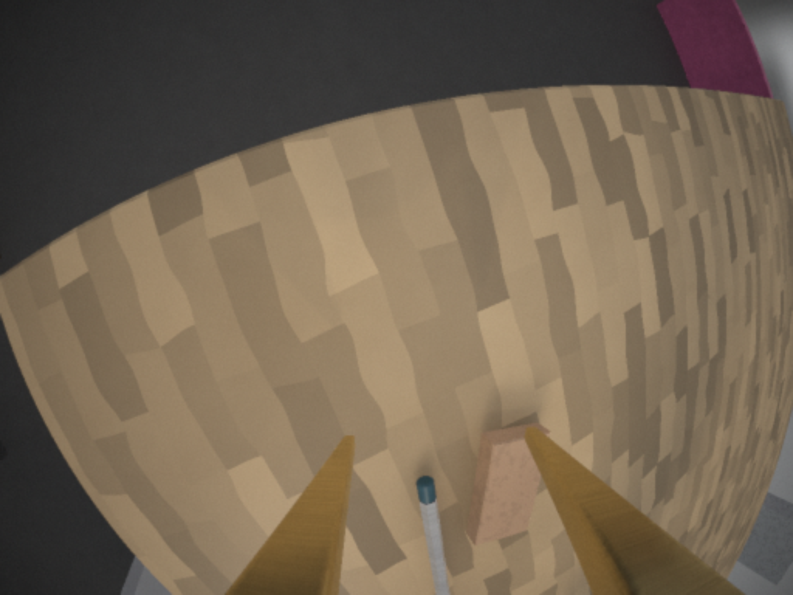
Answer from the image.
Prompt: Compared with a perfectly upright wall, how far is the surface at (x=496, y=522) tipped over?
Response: 90 degrees.

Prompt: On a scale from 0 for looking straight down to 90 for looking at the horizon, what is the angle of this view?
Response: 17 degrees.

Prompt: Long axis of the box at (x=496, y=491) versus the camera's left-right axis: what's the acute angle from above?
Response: 88 degrees.

